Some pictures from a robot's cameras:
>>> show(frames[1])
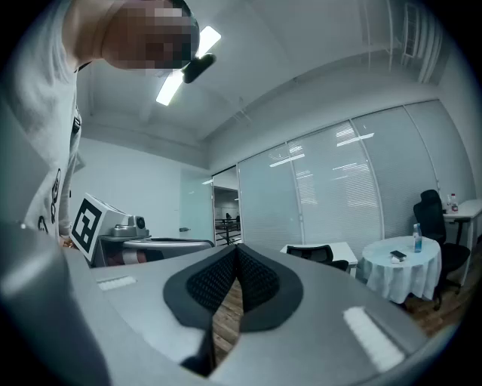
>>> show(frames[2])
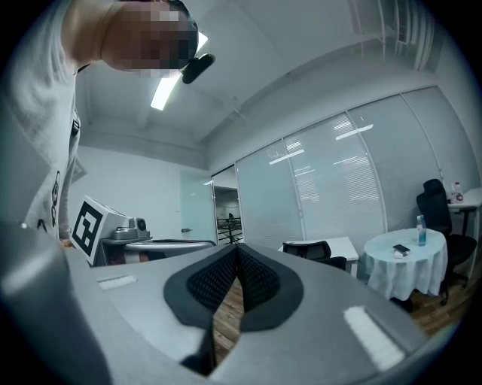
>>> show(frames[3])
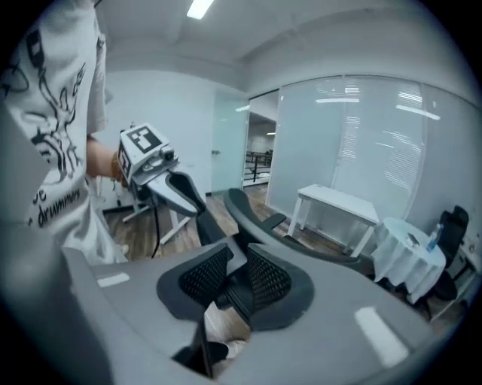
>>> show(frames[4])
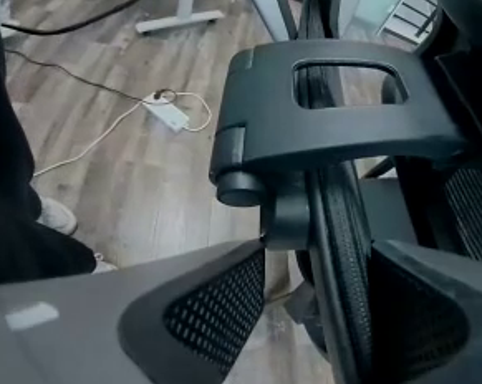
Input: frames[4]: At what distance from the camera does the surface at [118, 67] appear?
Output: ~1.39 metres
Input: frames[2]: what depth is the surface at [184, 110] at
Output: ~2.17 metres
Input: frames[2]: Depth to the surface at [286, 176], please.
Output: ~1.88 metres
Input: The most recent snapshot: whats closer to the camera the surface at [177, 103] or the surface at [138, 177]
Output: the surface at [138, 177]
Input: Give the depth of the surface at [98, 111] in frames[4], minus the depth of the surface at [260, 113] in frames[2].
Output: -1.01 metres
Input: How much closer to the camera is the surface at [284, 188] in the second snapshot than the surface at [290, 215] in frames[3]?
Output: 0.34 metres
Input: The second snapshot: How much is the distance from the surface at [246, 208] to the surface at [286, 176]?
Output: ~1.05 metres
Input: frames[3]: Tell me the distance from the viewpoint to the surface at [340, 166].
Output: ~1.36 metres
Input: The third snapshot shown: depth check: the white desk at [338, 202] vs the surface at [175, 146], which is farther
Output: the surface at [175, 146]
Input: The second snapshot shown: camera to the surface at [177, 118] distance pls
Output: ~2.30 metres
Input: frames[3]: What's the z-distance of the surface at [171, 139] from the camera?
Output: ~1.98 metres
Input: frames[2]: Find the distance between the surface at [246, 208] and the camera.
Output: ~2.40 metres
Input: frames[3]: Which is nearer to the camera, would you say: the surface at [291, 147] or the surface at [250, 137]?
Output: the surface at [291, 147]
